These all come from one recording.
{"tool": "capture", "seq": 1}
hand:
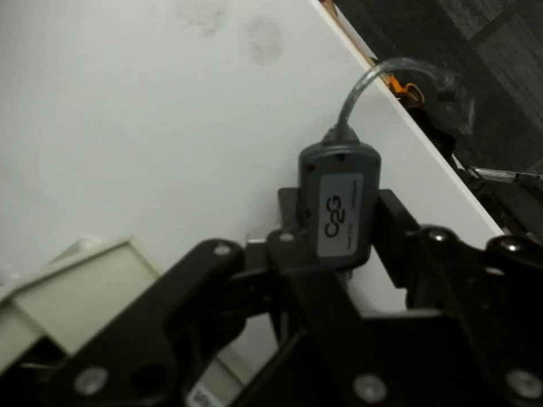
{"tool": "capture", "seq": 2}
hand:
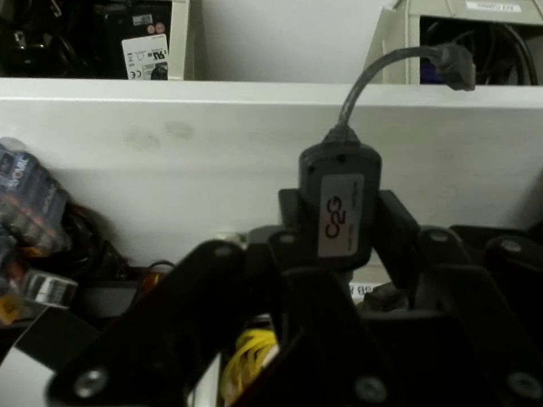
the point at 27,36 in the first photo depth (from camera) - 22 cm
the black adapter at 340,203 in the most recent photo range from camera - 15 cm
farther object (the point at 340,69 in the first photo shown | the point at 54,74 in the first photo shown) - the point at 54,74 in the first photo shown
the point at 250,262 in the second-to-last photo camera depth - 12 cm
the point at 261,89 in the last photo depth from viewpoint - 26 cm
